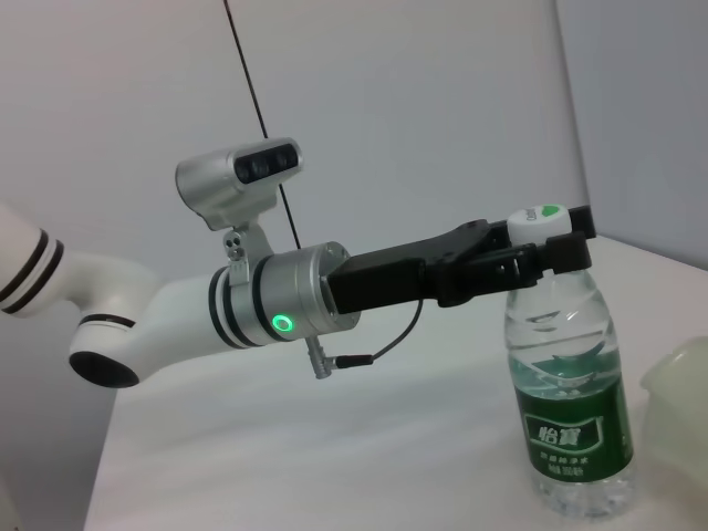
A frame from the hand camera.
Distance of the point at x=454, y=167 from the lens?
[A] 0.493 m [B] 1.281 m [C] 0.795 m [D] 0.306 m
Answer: [C]
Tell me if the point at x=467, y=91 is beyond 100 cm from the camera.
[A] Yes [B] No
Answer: [B]
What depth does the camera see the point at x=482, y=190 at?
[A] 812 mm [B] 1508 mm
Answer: [A]
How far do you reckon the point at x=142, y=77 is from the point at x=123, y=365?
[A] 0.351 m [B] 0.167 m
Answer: [A]
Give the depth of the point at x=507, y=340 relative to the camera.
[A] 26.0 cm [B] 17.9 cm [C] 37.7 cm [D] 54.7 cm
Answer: [C]
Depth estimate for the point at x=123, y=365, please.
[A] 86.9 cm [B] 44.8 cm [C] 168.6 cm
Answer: [B]
